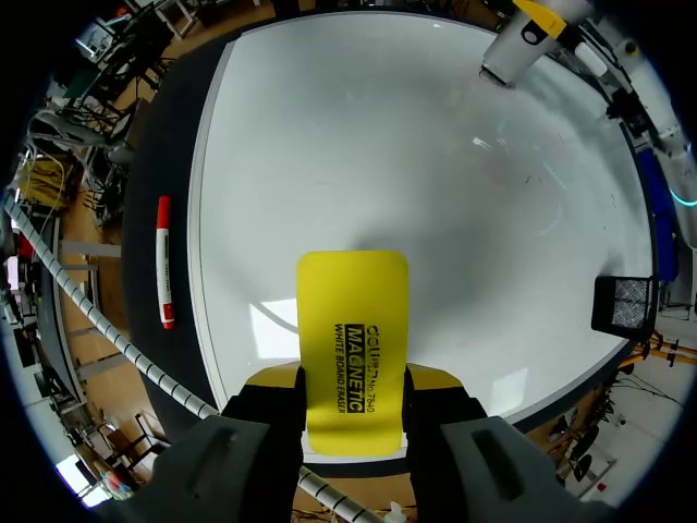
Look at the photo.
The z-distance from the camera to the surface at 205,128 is 181 mm.
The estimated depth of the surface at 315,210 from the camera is 179 mm.
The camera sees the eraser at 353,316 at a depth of 91 mm.
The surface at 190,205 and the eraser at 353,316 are 204 mm apart.
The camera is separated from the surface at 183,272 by 187 mm.
